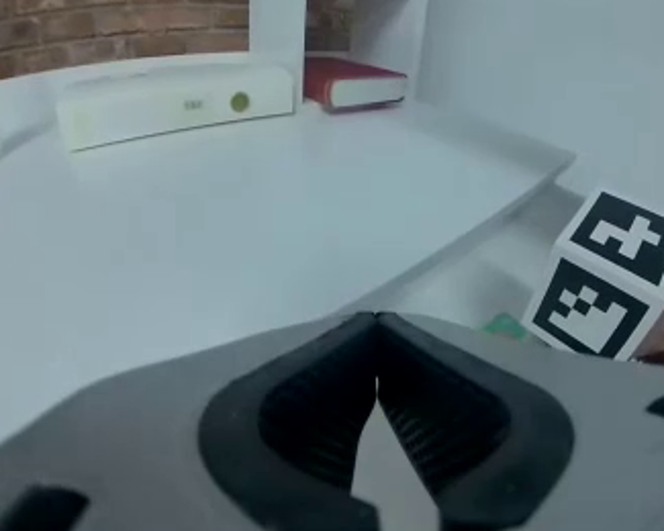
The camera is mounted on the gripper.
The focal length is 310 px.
Q: how far is it pixel (317, 219) to pixel (295, 117)
Give it in cm. Round it. Reply in plain English.
A: Pixel (295, 117) lies at a distance from pixel (317, 219) of about 27 cm.
Q: Which of pixel (372, 139) and pixel (317, 219) is at the greater distance from the camera? Reply in plain English.
A: Of the two, pixel (372, 139) and pixel (317, 219), the farther is pixel (372, 139).
Q: Tell me how far into the scene pixel (460, 299) sits, measured from the camera. Give it in cm. Round it. Reply in plain English.
A: The picture puts pixel (460, 299) at a depth of 35 cm.
